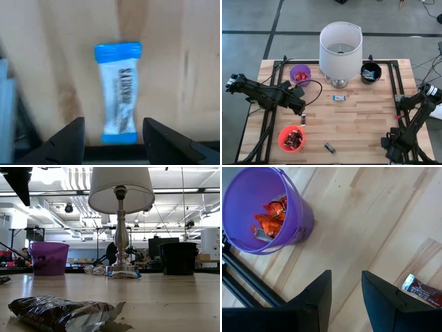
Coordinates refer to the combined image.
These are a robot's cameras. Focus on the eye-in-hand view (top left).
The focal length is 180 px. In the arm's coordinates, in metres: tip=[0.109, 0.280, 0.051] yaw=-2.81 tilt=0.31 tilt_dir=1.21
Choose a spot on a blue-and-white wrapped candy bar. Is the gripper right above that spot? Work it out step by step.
Blue-and-white wrapped candy bar: pixel (118, 92)
Going straight down, the gripper lands at: (125, 92)
Offset right in the picture ≈ -0.005 m
Offset up in the picture ≈ 0.000 m
Picture right, in the arm's axes = (cos(yaw), sin(yaw)) = (cos(-2.81), sin(-2.81)) = (-0.946, -0.326)
Picture up, in the arm's axes = (-sin(yaw), cos(yaw)) = (0.326, -0.946)
Move = offset right × picture right + offset up × picture up = -0.005 × (-0.946, -0.326) + 0.000 × (0.326, -0.946) = (0.005, 0.002) m
New position = tip + move = (0.109, 0.280) + (0.005, 0.002) = (0.114, 0.282) m
Length of the move = √(0.005² + 0.002²) = 0.005 m
Lined up (within 0.02 m)? 0.005 < 0.02, so yes
